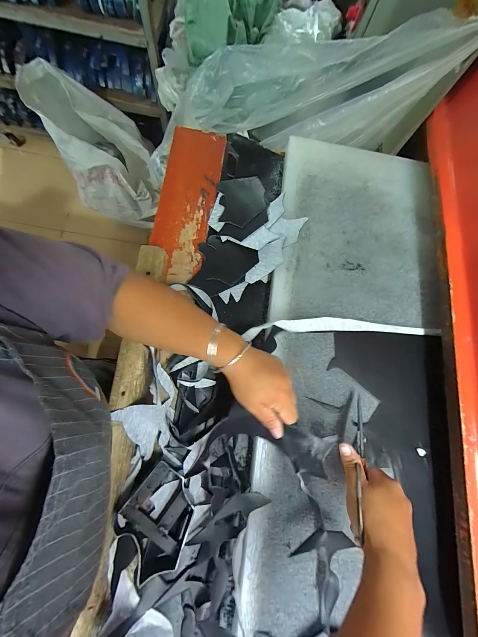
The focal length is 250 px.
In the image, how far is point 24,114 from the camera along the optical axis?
3.997 feet

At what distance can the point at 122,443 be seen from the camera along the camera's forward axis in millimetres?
376

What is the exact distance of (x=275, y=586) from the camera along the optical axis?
0.366m

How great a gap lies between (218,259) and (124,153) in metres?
1.116

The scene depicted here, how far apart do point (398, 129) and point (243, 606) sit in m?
0.914

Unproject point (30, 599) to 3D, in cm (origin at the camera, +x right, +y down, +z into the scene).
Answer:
(-13.1, 17.7, 15.9)

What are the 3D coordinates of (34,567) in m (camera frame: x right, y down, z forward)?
(-0.132, 0.161, 0.163)

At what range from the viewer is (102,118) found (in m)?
1.101

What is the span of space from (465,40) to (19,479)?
0.812 m

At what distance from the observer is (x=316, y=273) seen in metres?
0.484

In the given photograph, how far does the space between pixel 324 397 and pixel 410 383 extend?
0.168 metres

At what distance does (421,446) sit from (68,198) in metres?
2.070

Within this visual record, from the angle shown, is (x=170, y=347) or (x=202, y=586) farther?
(x=202, y=586)

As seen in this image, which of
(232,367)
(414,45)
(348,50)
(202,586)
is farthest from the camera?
(348,50)

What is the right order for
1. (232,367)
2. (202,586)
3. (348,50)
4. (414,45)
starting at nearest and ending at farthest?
(232,367) → (202,586) → (414,45) → (348,50)

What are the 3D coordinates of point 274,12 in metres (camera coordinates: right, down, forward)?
(0.128, -1.102, 0.907)

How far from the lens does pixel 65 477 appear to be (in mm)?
180

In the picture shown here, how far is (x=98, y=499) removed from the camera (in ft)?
0.736

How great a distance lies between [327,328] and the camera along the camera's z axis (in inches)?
17.76

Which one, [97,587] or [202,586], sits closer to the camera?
[97,587]

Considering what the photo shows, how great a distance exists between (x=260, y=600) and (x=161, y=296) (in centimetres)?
45.4

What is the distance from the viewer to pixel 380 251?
503 mm

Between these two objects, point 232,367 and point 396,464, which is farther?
point 396,464
